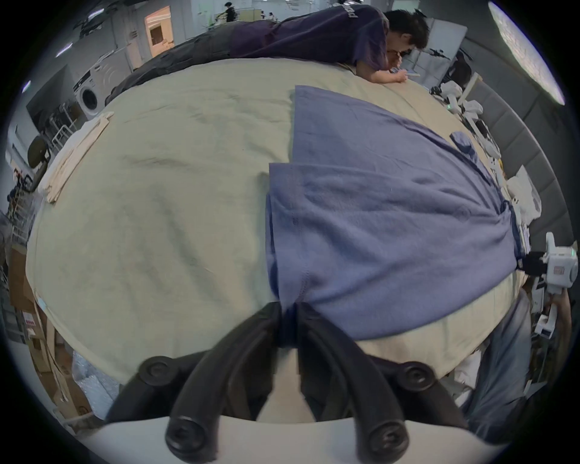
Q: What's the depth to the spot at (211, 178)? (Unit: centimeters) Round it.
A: 14 cm.
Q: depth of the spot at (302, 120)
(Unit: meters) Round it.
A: 0.19 m.
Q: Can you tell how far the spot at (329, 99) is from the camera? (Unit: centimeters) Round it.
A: 22 cm.
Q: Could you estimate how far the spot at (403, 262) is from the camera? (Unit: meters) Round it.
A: 0.13 m.
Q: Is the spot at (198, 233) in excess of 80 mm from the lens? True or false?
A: True.
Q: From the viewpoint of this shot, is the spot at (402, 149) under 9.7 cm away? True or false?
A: False.
